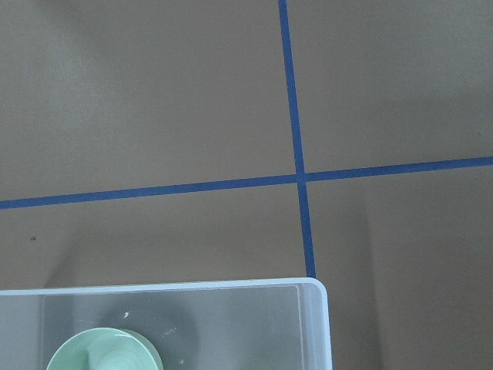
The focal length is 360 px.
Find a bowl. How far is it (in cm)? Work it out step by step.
Position in the image: (104, 351)
Opposite edges: (58, 348), (155, 348)
Span in the image = 155 - 58 = 97 px
True span ~ 9.6 cm
Depth = focal length * true span / span in the image = 360 * 9.6 / 97 = 35.6 cm
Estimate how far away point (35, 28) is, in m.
0.462
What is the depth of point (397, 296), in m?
0.382
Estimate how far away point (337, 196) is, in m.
0.403
